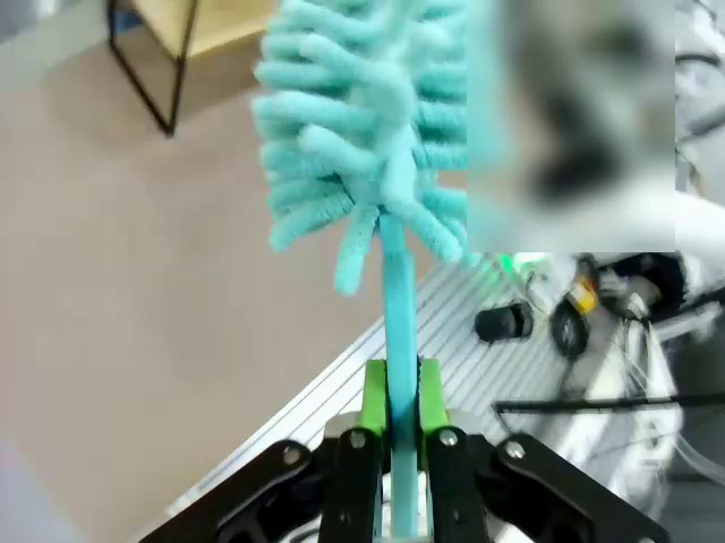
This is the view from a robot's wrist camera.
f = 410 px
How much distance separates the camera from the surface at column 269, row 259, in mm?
Approx. 536 mm.
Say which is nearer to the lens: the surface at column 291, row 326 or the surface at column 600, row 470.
The surface at column 291, row 326.
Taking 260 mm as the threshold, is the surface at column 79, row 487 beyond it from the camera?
Yep.
